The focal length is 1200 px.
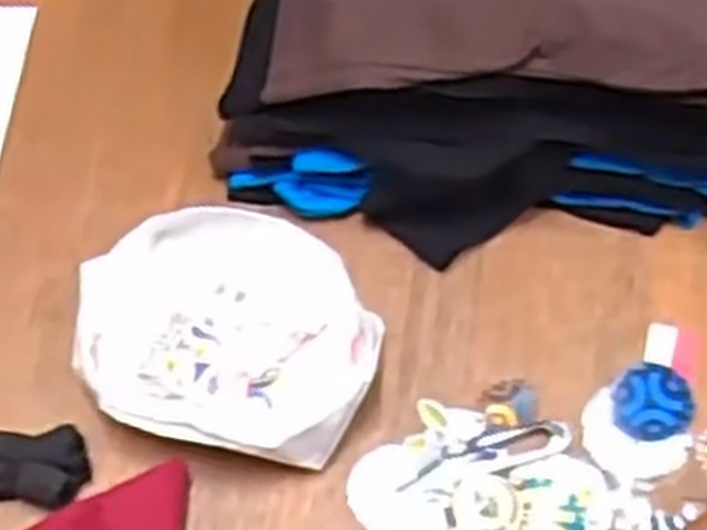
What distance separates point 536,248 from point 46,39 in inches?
16.45

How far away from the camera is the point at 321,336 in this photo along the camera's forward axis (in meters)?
0.815

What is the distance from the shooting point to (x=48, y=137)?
90.2 centimetres

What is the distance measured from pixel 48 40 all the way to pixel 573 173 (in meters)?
0.425

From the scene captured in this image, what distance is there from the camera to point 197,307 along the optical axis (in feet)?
2.702

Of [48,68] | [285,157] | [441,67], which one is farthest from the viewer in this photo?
[48,68]

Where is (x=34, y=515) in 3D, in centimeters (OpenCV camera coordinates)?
(-20.2, 15.9, 77.0)

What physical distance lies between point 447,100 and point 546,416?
8.51 inches

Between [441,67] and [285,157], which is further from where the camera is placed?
[285,157]

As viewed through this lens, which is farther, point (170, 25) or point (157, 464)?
point (170, 25)

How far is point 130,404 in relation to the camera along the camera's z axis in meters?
0.784

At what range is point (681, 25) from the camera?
75.4cm

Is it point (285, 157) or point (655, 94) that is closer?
point (655, 94)

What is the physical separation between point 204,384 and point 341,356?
0.303ft

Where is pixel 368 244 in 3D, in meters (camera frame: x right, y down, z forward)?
(0.011, -0.015, 0.845)

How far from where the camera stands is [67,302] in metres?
0.856

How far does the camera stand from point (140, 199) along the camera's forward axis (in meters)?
0.882

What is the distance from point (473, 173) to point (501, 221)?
0.047 meters

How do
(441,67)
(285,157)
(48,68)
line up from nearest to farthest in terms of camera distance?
(441,67) < (285,157) < (48,68)

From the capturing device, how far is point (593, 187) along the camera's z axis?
828 millimetres

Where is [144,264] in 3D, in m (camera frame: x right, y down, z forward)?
(-0.142, -0.001, 0.821)

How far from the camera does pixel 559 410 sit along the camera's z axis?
2.587 ft

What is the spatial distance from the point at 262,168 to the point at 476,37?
188 mm
